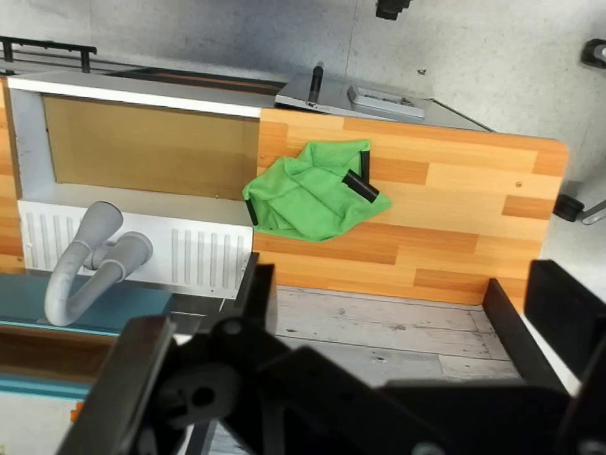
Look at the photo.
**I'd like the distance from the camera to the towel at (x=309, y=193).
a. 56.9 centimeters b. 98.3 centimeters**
a.

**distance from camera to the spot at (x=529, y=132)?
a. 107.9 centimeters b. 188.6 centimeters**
a.

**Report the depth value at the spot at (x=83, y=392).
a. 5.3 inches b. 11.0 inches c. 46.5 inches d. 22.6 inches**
d.

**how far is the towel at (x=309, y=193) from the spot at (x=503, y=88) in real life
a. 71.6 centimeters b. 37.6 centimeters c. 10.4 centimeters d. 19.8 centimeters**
a.

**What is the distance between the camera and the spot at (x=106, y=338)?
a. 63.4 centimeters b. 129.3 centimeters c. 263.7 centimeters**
a.

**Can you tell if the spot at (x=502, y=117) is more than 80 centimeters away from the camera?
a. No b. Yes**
b.

